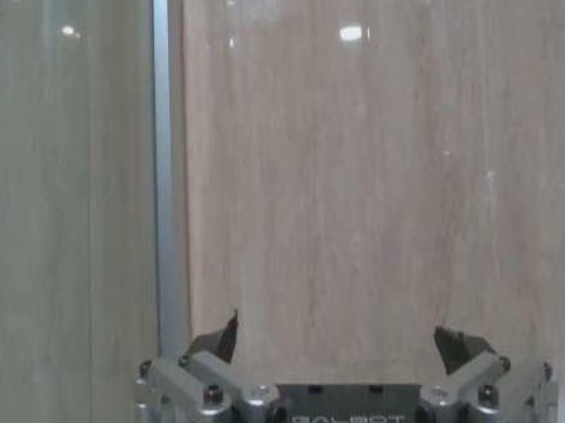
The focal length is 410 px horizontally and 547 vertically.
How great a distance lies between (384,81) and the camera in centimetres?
60.7

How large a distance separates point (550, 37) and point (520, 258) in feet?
0.803

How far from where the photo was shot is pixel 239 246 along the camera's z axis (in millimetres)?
639

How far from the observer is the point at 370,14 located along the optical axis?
0.621 m

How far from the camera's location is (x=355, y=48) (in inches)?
24.44

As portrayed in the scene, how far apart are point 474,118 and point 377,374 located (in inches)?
12.14

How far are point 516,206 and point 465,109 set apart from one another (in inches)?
4.94

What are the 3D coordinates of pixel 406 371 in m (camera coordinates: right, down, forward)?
(0.172, 0.168, 0.555)

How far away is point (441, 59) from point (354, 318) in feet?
1.031

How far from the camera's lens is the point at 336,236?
602mm

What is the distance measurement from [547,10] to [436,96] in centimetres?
18.4

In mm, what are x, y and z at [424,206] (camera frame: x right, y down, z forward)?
(203, -5, 573)

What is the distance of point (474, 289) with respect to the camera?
543 millimetres

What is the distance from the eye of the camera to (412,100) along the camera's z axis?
594 mm

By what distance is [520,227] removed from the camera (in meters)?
0.535

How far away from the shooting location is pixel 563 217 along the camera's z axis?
522 millimetres

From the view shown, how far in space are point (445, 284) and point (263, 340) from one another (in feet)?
0.888

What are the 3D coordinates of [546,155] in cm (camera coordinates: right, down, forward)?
(36.7, -5.8, 53.6)
